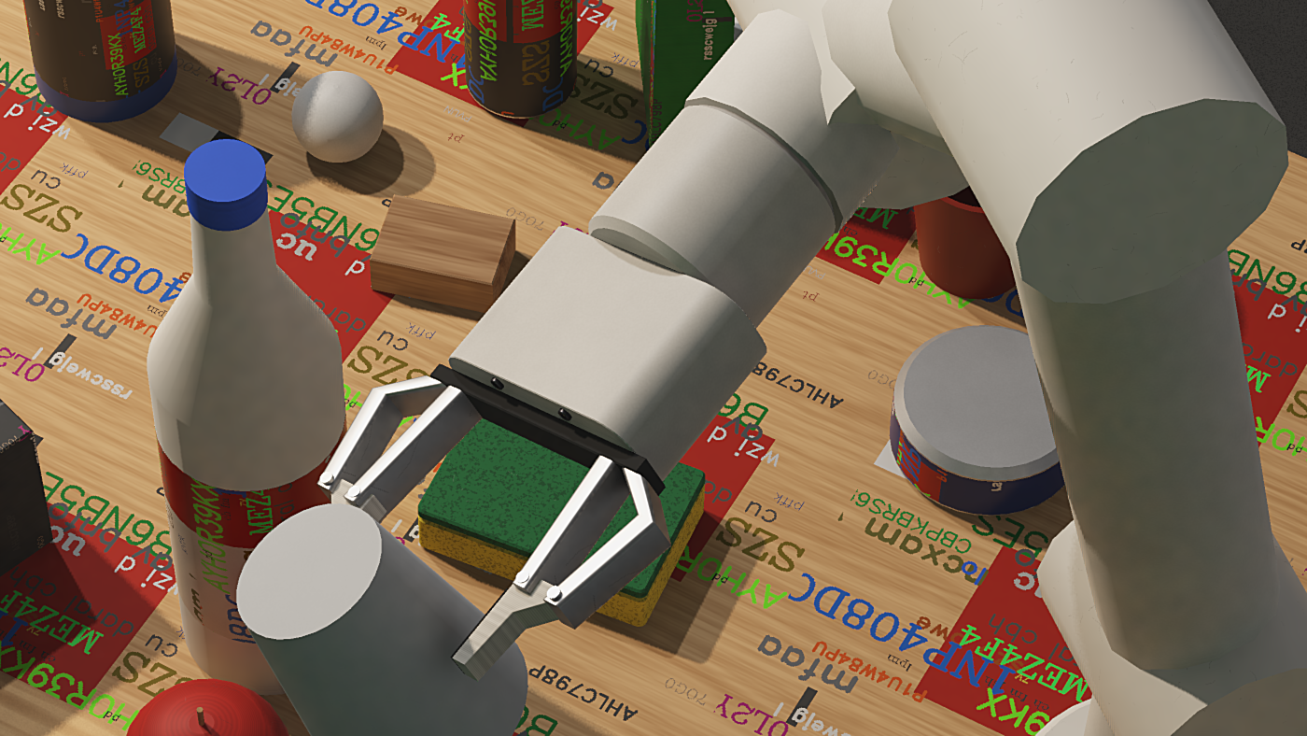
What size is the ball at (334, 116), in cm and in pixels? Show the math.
Actual size ≈ 4.2 cm
Edge pixels: (291, 116), (383, 116)
Size in pixels = 383 - 291 = 92 px
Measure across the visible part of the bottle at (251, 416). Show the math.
Actual size ≈ 7.5 cm
Edge pixels: (154, 424), (345, 409)
Size in pixels = √((345 - 154)² + (424 - 409)²) = 192 px
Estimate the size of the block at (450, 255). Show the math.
Actual size ≈ 6.1 cm
Edge pixels: (377, 240), (508, 267)
Size in pixels = √((508 - 377)² + (267 - 240)²) = 134 px
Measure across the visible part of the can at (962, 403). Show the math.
Actual size ≈ 8.6 cm
Edge pixels: (945, 331), (990, 516)
Size in pixels = √((990 - 945)² + (516 - 331)²) = 190 px
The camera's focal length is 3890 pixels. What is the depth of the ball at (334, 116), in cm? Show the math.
Depth = focal length × actual size / size in pixels = 3890 × 4.2 / 92 = 177.6 cm
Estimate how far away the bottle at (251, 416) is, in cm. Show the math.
Depth = focal length × actual size / size in pixels = 3890 × 7.5 / 192 = 152.0 cm
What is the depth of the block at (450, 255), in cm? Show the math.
Depth = focal length × actual size / size in pixels = 3890 × 6.1 / 134 = 177.1 cm
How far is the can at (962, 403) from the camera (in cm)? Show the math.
Depth = focal length × actual size / size in pixels = 3890 × 8.6 / 190 = 176.1 cm
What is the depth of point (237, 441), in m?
1.502
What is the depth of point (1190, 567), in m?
1.367
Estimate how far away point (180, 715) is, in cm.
156.6
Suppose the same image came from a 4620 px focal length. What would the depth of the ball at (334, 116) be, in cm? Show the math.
Depth = focal length × actual size / size in pixels = 4620 × 4.2 / 92 = 210.9 cm
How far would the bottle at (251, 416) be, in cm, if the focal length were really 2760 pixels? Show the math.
Depth = focal length × actual size / size in pixels = 2760 × 7.5 / 192 = 107.8 cm
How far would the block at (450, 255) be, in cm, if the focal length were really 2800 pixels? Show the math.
Depth = focal length × actual size / size in pixels = 2800 × 6.1 / 134 = 127.5 cm
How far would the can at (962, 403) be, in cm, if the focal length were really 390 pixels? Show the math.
Depth = focal length × actual size / size in pixels = 390 × 8.6 / 190 = 17.7 cm
